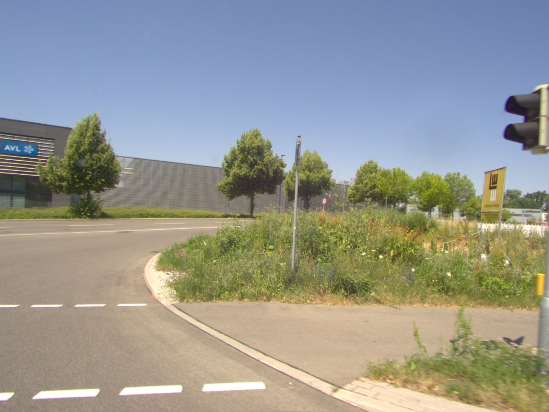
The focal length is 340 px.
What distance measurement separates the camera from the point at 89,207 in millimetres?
28087

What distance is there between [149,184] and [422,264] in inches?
1901

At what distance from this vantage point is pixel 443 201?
7021cm

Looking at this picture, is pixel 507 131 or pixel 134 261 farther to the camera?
pixel 134 261

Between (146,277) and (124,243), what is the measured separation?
8923 millimetres

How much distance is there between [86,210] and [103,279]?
75.9 ft

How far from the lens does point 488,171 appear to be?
10.3 meters

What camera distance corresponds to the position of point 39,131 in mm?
43897

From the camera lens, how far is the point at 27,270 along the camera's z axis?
9.37 m

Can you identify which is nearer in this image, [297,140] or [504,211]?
[297,140]

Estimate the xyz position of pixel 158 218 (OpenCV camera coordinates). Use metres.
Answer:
(-10.83, 1.15, 32.17)

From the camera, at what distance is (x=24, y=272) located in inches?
353

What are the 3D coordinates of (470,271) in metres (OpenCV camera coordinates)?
(4.24, 1.35, 7.05)

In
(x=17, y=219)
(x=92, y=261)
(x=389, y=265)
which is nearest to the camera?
(x=389, y=265)

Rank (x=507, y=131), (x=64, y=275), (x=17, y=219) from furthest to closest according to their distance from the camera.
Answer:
(x=17, y=219) → (x=64, y=275) → (x=507, y=131)

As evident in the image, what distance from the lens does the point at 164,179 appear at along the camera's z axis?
51.6 metres

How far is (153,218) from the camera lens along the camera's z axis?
3181 cm

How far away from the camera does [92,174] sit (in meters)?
31.3

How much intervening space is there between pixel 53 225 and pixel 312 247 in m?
21.0

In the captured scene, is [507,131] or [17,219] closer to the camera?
[507,131]

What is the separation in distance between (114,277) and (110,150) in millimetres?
23529

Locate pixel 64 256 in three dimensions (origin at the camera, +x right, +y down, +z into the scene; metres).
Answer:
(-7.27, 1.68, 12.02)

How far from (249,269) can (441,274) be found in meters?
4.21
